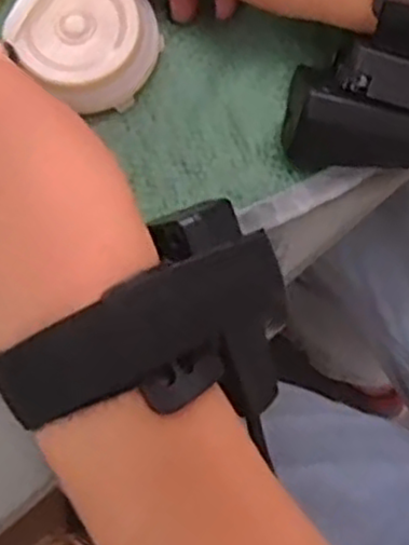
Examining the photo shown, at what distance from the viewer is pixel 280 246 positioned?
28.9 centimetres

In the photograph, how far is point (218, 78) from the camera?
11.70 inches

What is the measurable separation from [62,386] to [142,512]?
0.040m

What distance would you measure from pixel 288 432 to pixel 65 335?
273mm

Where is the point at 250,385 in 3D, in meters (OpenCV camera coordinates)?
(0.016, 0.037, 0.256)

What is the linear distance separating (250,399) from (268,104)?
0.110 metres

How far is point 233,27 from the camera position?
301mm

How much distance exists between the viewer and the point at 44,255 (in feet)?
0.663

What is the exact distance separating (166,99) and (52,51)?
0.047 meters

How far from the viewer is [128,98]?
29.7 centimetres

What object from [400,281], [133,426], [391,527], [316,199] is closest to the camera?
[133,426]

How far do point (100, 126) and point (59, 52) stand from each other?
32mm

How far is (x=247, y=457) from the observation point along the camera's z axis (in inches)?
8.77

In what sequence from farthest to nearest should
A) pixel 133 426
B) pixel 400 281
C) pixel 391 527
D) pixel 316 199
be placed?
pixel 400 281 → pixel 391 527 → pixel 316 199 → pixel 133 426

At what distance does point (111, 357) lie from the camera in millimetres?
197

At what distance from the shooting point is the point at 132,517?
8.40 inches

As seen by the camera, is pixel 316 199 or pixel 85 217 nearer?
pixel 85 217

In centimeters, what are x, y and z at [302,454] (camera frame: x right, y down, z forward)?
(5.4, 9.9, 42.8)

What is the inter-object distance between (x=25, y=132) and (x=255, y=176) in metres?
0.097

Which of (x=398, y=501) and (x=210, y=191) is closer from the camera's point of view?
(x=210, y=191)

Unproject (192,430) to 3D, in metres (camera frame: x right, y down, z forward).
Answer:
(-0.003, 0.041, 0.206)

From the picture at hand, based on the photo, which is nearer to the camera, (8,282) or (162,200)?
(8,282)

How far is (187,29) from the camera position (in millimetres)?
305
